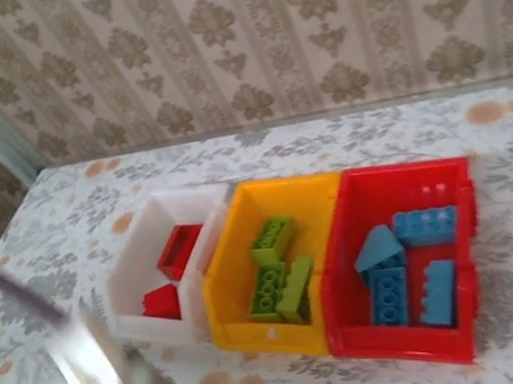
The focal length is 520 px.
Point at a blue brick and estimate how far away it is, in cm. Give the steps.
Position in the image: (388, 282)
Endpoints: (371, 298), (405, 296)
Span in the image = sqrt((405 - 371)**2 + (298 - 296)**2) = 34 px
Real span ~ 3.1 cm
Depth = focal length * real span / span in the image = 520 * 3.1 / 34 = 47.4 cm
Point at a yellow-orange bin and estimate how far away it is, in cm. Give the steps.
Position in the image: (307, 199)
Endpoints: (264, 350), (275, 178)
Span in the image = sqrt((275 - 264)**2 + (350 - 178)**2) = 172 px
Real span ~ 18.2 cm
Depth = focal length * real span / span in the image = 520 * 18.2 / 172 = 55.0 cm
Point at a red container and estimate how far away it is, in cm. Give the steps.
Position in the image: (374, 193)
Endpoints: (399, 165), (399, 358)
Span in the image = 358 - 165 = 193 px
Real span ~ 18.2 cm
Depth = focal length * real span / span in the image = 520 * 18.2 / 193 = 49.0 cm
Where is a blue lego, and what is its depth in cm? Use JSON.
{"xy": [438, 301], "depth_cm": 44.1}
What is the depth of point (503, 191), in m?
0.519
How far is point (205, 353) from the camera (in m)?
0.554
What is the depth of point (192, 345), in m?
0.568
